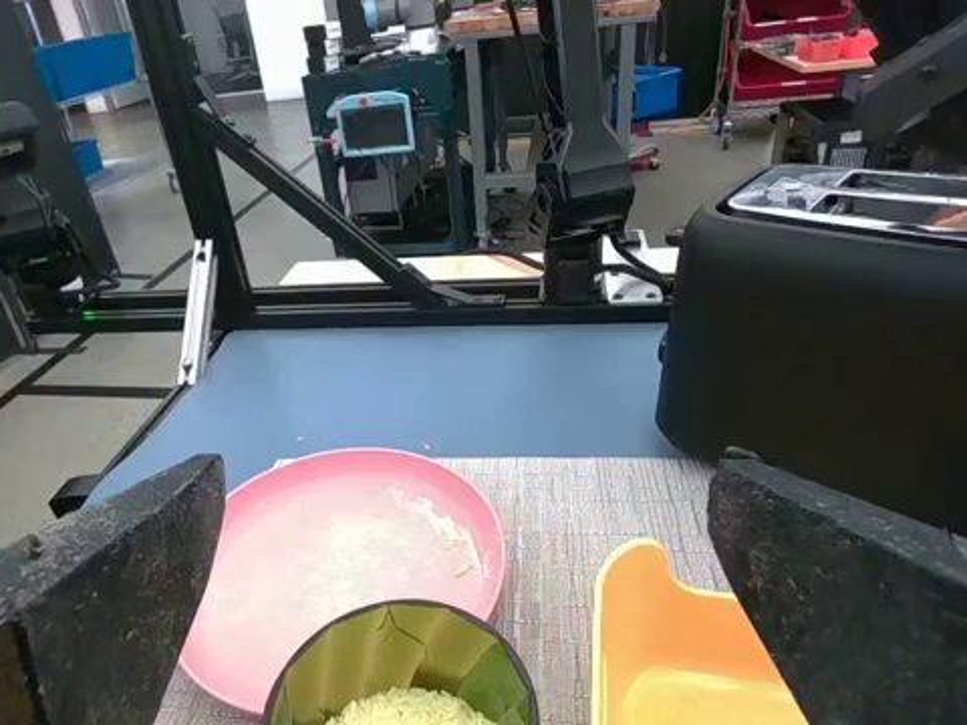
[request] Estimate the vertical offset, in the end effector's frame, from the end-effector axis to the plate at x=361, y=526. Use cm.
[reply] down by 18.7 centimetres
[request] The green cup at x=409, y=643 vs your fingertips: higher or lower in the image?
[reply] lower
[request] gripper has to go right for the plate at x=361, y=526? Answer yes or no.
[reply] no
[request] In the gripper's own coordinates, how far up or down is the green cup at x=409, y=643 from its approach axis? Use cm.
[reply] down by 12.8 centimetres
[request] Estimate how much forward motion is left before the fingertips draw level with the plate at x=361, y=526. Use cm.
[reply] 25.9 centimetres
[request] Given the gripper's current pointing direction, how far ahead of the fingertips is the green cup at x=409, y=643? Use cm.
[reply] 9.6 centimetres
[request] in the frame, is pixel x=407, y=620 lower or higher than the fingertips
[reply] lower
